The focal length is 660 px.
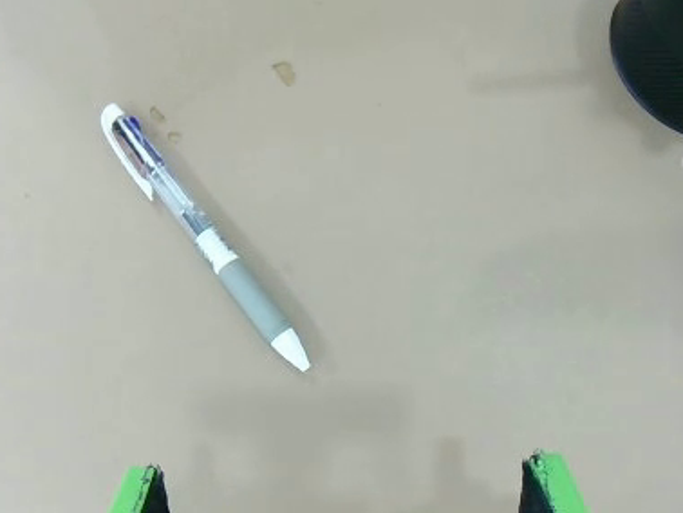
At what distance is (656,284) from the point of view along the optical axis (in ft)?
0.78

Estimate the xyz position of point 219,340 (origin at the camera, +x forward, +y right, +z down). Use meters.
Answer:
(0.252, -0.048, 0.033)

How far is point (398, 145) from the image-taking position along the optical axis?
258 mm

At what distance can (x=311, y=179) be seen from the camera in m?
0.26

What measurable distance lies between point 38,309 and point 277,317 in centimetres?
10.9

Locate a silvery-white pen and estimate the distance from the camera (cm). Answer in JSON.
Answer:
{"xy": [206, 239], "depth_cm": 25.1}

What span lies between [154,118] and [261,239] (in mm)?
75

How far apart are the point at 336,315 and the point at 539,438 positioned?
9.0 cm

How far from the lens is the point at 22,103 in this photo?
0.931 ft

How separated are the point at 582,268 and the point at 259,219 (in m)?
0.13

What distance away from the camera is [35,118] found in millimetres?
282

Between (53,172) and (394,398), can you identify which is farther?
(53,172)

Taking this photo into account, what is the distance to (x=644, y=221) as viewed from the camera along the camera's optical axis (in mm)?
242

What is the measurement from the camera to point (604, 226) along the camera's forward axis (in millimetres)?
243

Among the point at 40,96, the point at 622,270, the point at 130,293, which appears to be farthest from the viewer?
the point at 40,96

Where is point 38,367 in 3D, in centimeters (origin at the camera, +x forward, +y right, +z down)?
(25.9, -13.1, 4.7)

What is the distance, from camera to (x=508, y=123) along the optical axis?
0.26 meters

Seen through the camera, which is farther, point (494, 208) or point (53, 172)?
point (53, 172)
